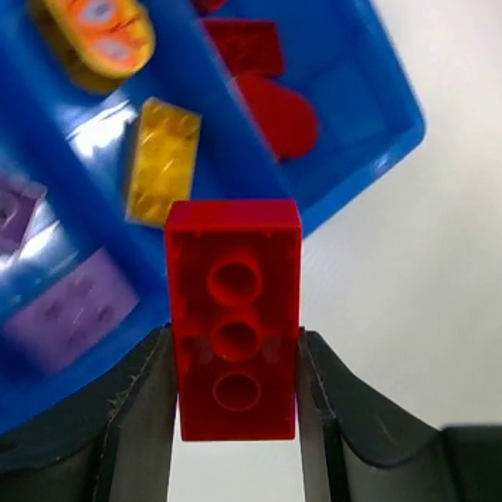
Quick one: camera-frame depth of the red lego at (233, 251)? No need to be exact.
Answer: It's roughly 13 centimeters from the lens.
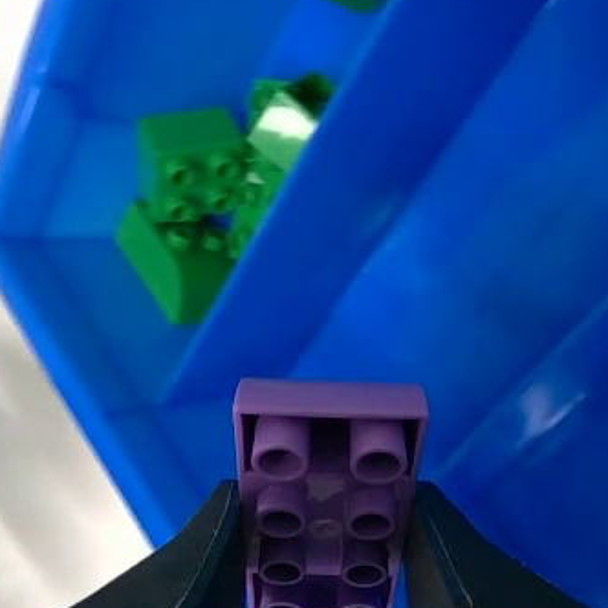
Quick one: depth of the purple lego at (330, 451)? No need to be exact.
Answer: It's roughly 12 centimeters from the lens.
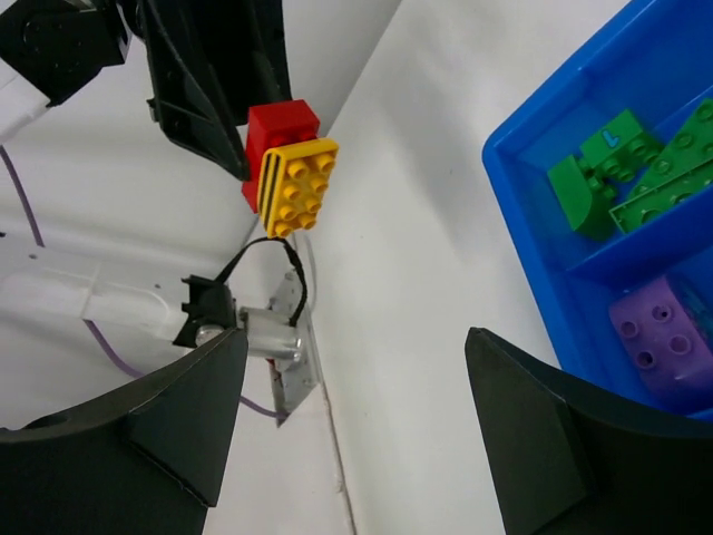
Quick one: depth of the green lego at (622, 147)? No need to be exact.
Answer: It's roughly 24 centimeters from the lens.
